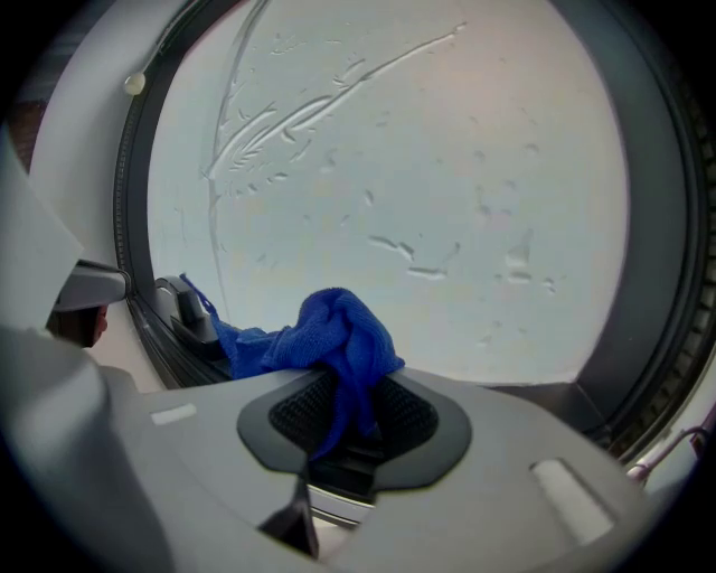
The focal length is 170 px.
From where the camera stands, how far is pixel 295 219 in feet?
0.384

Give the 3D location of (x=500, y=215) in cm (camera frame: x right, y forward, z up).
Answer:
(8.4, 7.8, 4.0)

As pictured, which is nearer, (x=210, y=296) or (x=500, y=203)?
(x=500, y=203)

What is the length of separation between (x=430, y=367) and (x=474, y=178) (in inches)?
5.26

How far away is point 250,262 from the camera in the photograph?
14.2 cm

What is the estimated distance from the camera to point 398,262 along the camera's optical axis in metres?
0.105

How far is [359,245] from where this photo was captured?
10.9 centimetres

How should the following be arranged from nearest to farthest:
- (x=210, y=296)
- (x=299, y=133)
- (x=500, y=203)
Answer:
(x=500, y=203) → (x=299, y=133) → (x=210, y=296)

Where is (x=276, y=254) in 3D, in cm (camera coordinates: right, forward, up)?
(-6.8, 13.1, 2.3)

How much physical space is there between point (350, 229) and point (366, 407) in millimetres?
116

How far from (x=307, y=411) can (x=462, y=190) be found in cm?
14.6

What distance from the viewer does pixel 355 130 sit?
88 mm

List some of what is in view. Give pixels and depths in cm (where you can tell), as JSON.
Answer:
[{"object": "cloth", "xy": [336, 334], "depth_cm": 9.7}, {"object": "handle", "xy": [184, 309]}]

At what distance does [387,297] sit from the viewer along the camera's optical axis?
0.113m

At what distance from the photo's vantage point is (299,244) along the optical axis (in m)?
0.122

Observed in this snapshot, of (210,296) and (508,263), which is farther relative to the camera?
(210,296)

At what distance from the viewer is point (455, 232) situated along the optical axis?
0.294 ft

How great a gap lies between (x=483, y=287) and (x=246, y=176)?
205 mm
